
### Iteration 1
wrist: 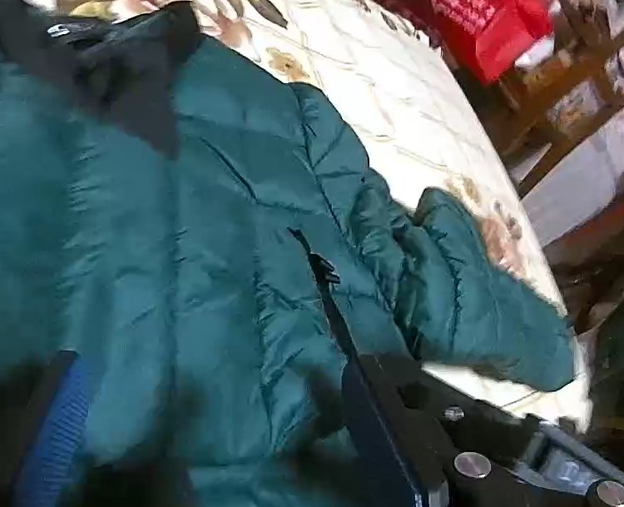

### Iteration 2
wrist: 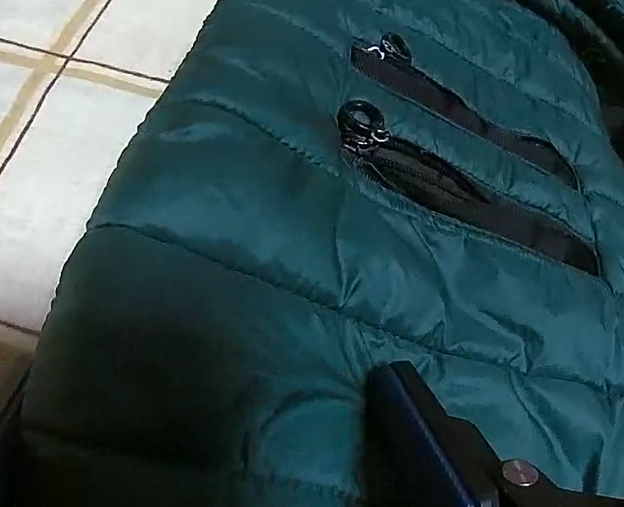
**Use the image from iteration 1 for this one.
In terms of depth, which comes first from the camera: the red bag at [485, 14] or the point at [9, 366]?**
The closer one is the point at [9, 366].

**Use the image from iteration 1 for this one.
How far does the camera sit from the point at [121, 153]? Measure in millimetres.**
The point at [121, 153] sits about 215 mm away.

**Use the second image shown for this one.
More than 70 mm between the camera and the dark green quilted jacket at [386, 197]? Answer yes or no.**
Yes

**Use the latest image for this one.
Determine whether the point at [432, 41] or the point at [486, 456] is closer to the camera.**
The point at [486, 456] is nearer.

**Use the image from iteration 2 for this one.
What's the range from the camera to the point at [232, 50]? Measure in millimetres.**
135 mm from the camera.

